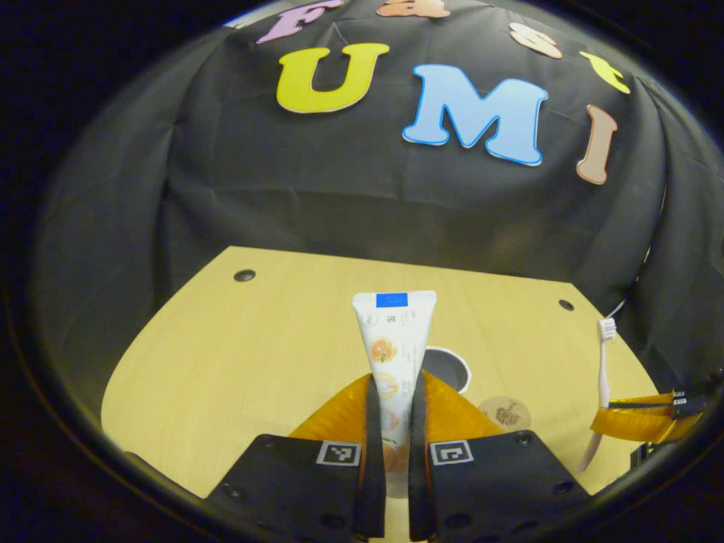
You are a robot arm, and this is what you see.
What's the depth to the coaster at (506,412)? A rough figure will do.
25 cm
What is the depth value of the paste at (393,339)? A rough figure will do.
10 cm
Which is nearer in depth, the cup at (446,365) or the bench at (253,354)?
The cup
How far is the cup at (446,365) located from the paste at (393,339)? A rough figure will do.
20 cm
What's the distance from my viewpoint to point (424,131)? A rough figure will do.
49 cm
How far do you reckon the bench at (253,354) is from the coaster at (506,412)? A rough figure will do.
40 cm
Point (579,241) is less than 90 cm from camera, true? Reply YES or NO.
YES
